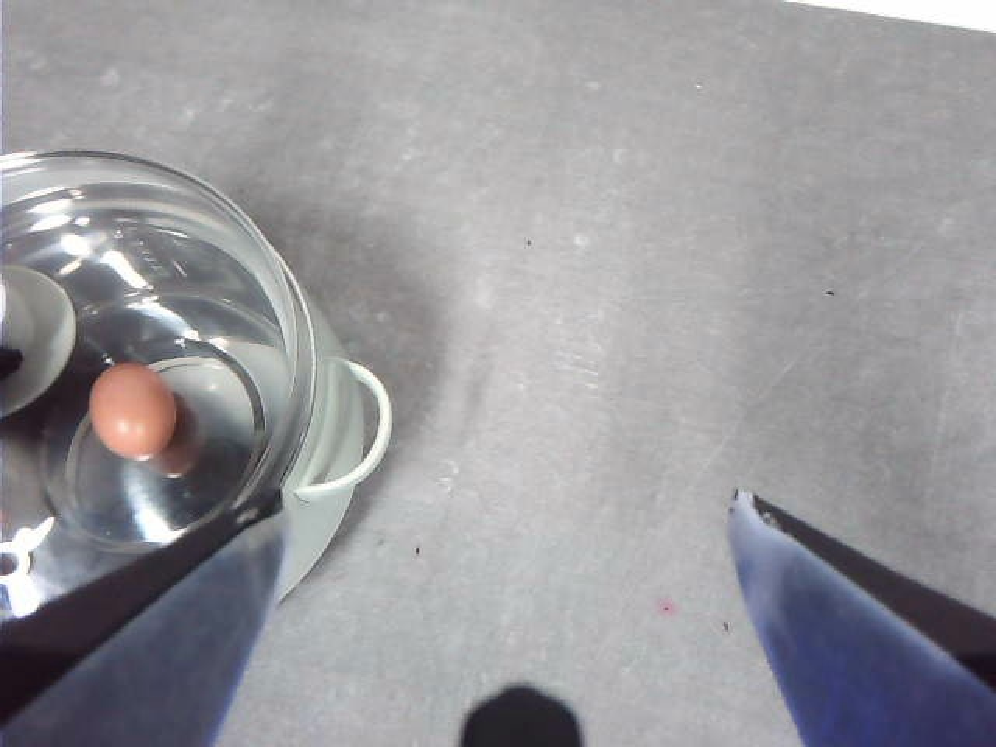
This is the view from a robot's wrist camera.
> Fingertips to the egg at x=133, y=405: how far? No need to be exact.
Close to 32 centimetres.
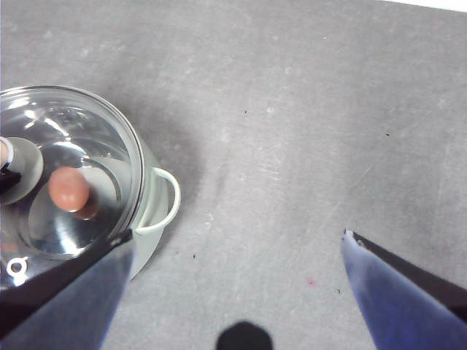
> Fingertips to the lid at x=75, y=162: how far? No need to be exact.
Close to 38 centimetres.
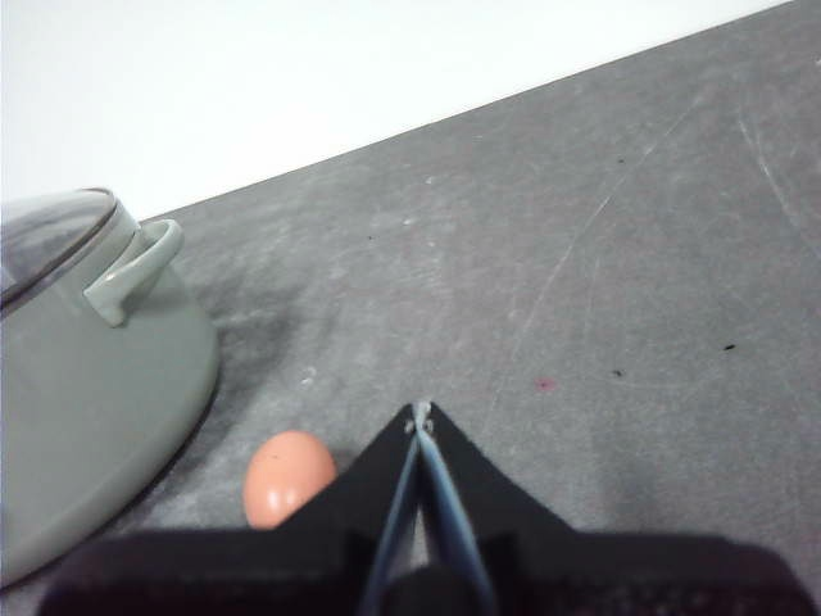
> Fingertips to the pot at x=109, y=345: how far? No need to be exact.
Close to 23 centimetres.
